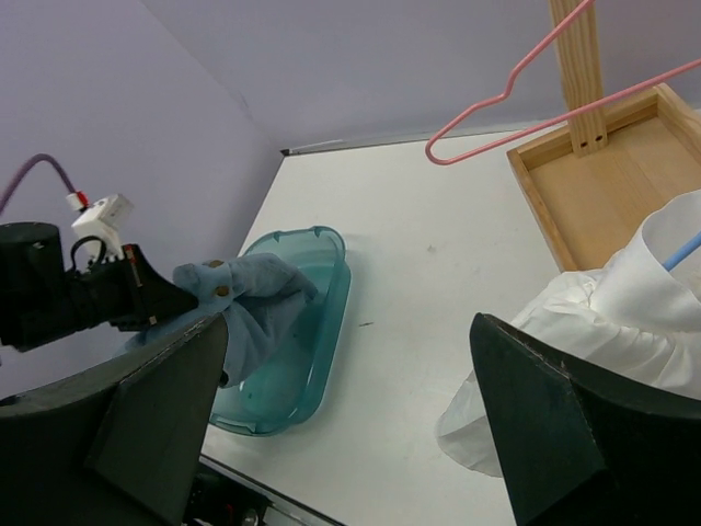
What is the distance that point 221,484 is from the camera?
690 millimetres

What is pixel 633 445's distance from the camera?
0.202 feet

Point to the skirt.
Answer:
(613,318)

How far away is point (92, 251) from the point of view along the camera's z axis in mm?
462

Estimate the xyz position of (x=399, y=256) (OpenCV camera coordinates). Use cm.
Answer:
(9.1, -0.8, 77.3)

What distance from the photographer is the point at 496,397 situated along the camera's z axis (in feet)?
0.391

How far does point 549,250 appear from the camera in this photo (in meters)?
0.639

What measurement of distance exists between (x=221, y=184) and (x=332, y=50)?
0.410 metres

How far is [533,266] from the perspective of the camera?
0.637 meters

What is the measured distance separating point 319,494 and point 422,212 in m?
0.499

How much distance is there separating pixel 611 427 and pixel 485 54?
0.775 meters

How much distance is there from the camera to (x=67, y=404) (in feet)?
0.234

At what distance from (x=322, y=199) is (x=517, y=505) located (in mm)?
883

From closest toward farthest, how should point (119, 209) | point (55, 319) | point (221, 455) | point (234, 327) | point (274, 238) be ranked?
point (55, 319) → point (119, 209) → point (234, 327) → point (221, 455) → point (274, 238)

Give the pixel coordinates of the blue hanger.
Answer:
[681,251]

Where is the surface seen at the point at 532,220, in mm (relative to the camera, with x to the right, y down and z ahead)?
(291, -64, 678)

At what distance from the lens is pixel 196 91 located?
3.151 ft

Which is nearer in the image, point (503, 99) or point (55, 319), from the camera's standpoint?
point (55, 319)
